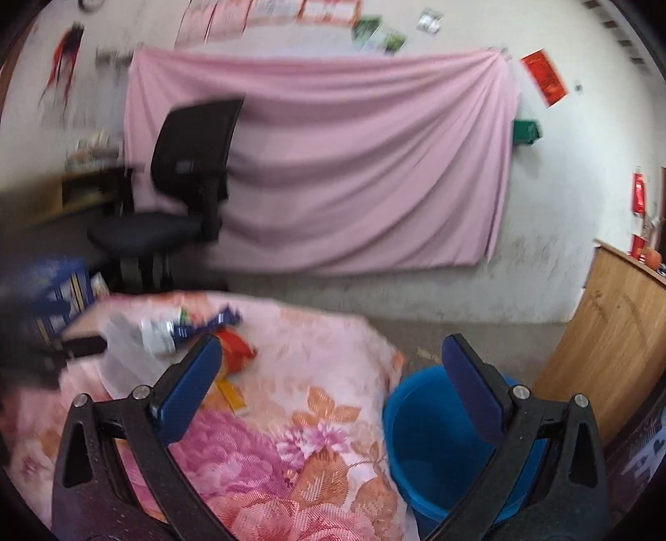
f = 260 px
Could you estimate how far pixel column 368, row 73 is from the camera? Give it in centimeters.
82.9 cm
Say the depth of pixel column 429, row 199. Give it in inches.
39.4 in
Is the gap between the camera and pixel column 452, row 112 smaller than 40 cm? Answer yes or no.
no
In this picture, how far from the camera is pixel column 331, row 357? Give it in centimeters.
30.1 cm
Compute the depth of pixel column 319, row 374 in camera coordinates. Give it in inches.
10.7 in
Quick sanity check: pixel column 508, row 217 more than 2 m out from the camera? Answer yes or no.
no
